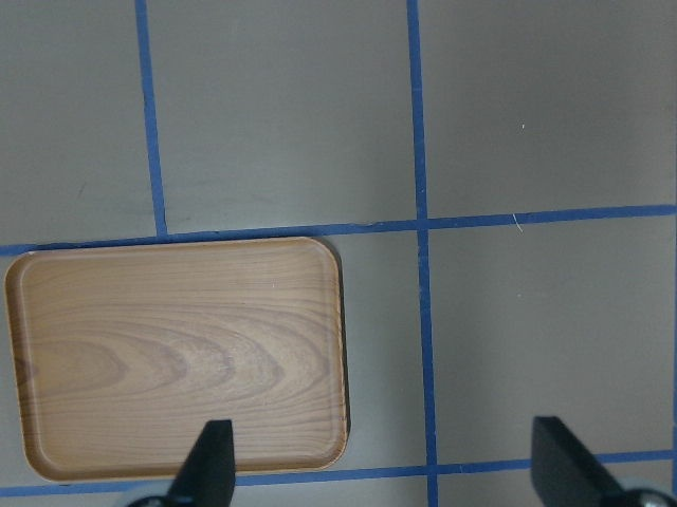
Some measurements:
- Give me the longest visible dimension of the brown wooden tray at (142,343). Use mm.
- About 311 mm.
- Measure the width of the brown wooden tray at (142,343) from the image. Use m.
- About 0.209 m.
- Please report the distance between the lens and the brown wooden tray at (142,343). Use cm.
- About 46.7 cm.
